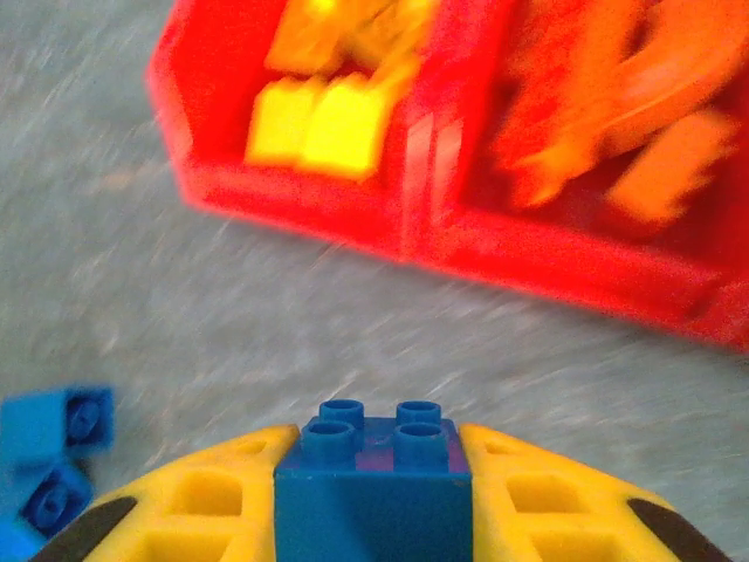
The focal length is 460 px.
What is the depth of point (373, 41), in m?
0.233
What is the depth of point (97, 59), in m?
0.306
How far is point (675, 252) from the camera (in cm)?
17.5
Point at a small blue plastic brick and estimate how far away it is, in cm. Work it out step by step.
Location: (53, 424)
Edge pixels: (51, 391), (60, 456)
Size in pixels = √((60 − 51)² + (456 − 391)²) = 66 px
Physical size ≈ 3.1 cm
Depth = focal length × physical size ÷ size in pixels = 460 × 3.1 ÷ 66 = 21.6 cm
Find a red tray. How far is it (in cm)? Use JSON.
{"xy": [433, 210], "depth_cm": 17.4}
